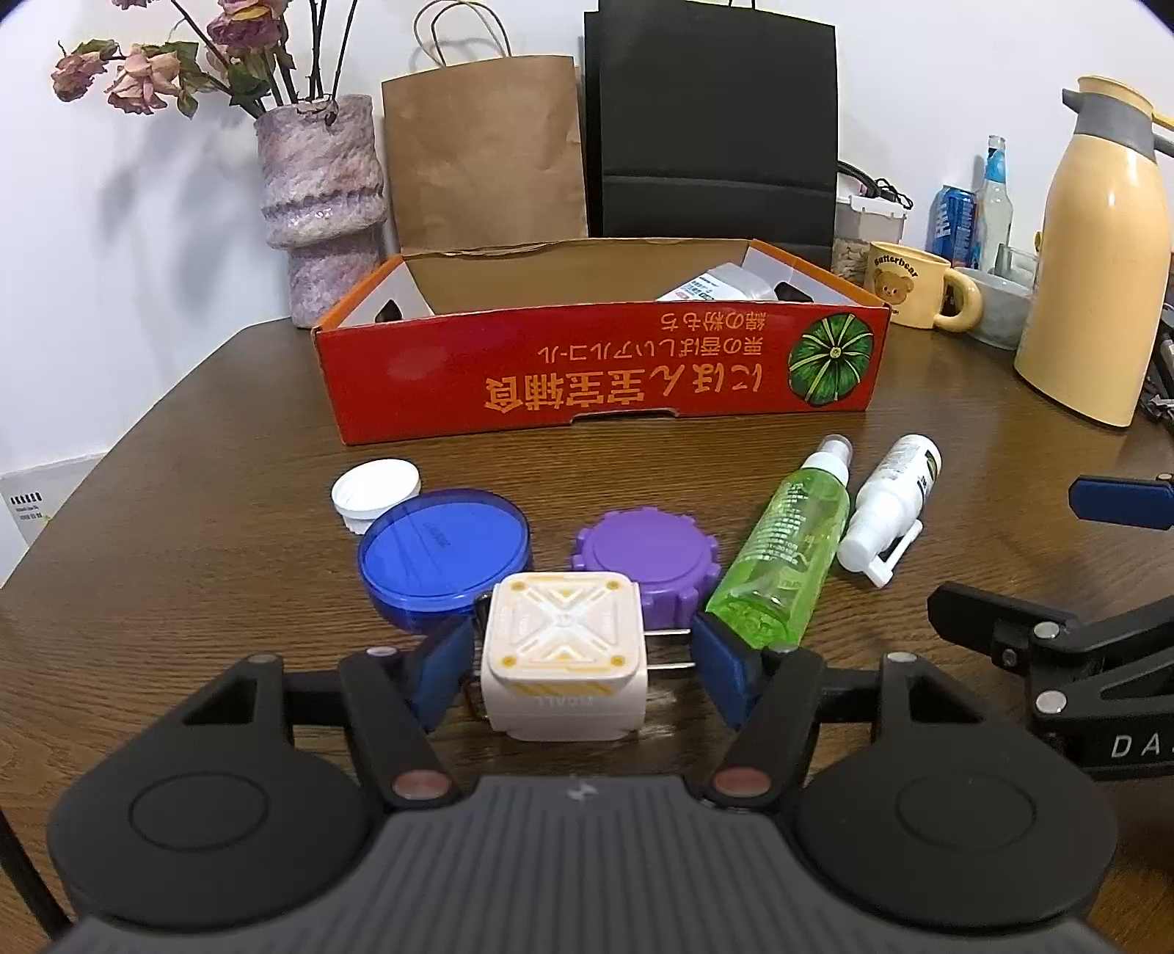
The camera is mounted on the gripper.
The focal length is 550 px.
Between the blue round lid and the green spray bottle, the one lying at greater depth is the blue round lid.
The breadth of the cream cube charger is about 4 cm.
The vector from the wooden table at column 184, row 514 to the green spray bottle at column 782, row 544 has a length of 30 cm.
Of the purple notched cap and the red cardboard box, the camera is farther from the red cardboard box.
